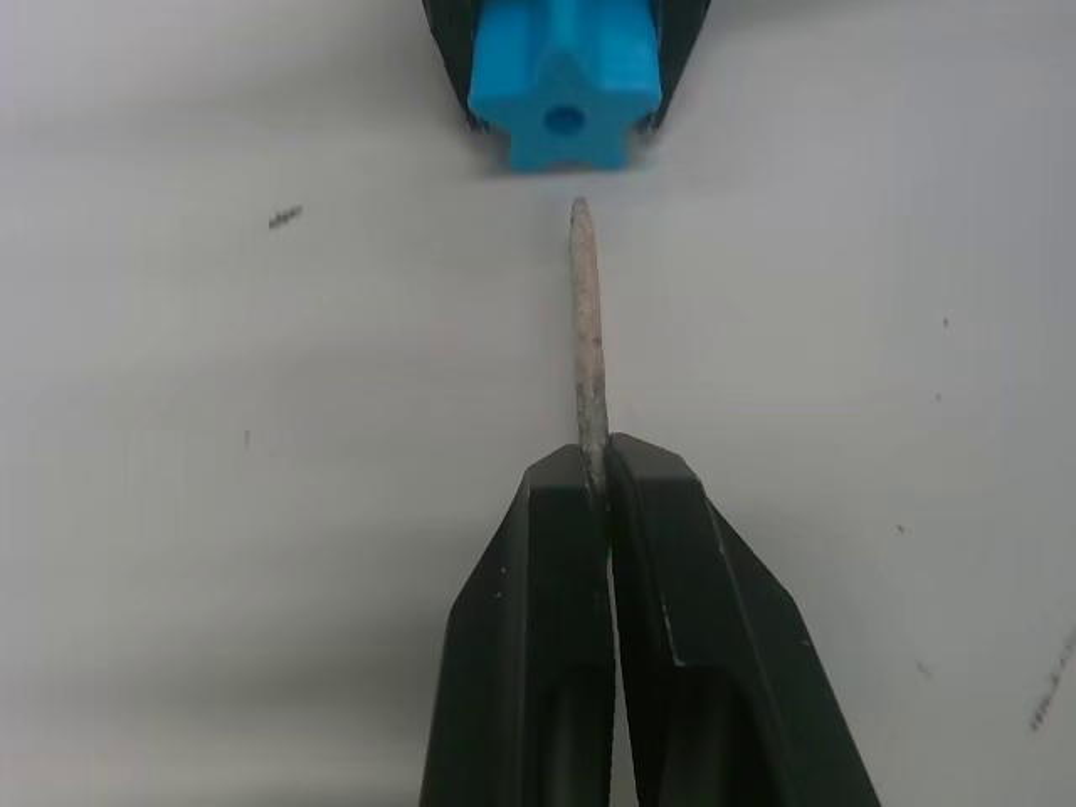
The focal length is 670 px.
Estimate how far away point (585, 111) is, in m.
0.113
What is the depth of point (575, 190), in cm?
12.7
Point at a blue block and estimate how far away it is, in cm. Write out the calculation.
Location: (565, 76)
Endpoints: (471, 85), (659, 85)
Span in pixels = 659 − 471 = 188 px
True span ≈ 3.1 cm
Distance from the camera = focal length × true span ÷ span in pixels = 670 × 3.1 ÷ 188 = 11.0 cm
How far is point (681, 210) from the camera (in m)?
0.123
